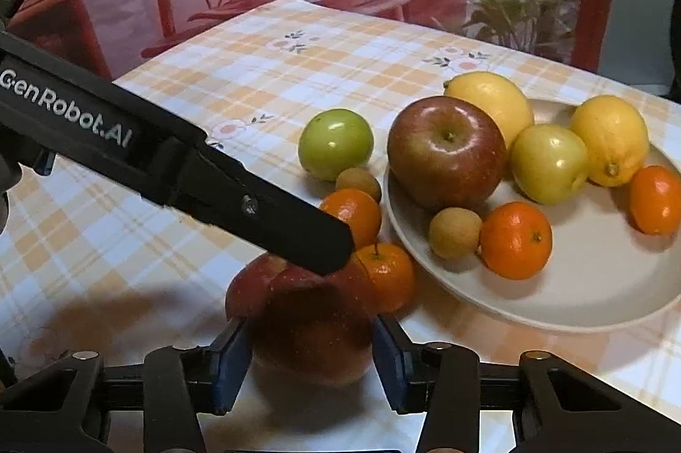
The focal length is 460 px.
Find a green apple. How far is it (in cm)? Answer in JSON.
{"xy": [338, 138], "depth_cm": 27.1}
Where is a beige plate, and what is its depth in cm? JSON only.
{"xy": [609, 276], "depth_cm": 20.4}
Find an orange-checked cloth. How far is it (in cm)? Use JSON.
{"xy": [90, 268], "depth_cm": 27.3}
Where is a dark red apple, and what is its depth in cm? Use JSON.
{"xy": [447, 149], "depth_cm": 21.8}
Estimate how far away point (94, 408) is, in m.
0.072
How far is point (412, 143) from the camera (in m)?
0.225
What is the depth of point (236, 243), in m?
0.270
